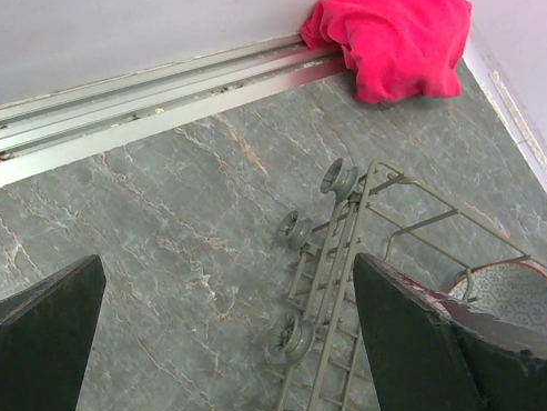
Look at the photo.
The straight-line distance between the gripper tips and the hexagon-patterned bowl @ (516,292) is 0.341 m.
